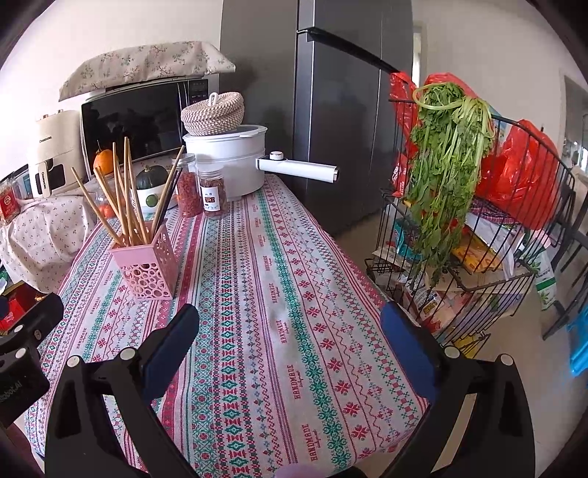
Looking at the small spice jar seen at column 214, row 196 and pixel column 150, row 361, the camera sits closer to pixel column 150, row 361.
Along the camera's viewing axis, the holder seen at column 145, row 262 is 10.2 inches out.
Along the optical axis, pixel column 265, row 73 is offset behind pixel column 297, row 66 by 3.9 inches.
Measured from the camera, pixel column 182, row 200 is 19.3 inches away.
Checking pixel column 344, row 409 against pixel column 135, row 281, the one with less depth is pixel column 344, row 409.
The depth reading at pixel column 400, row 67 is 30.0 inches.
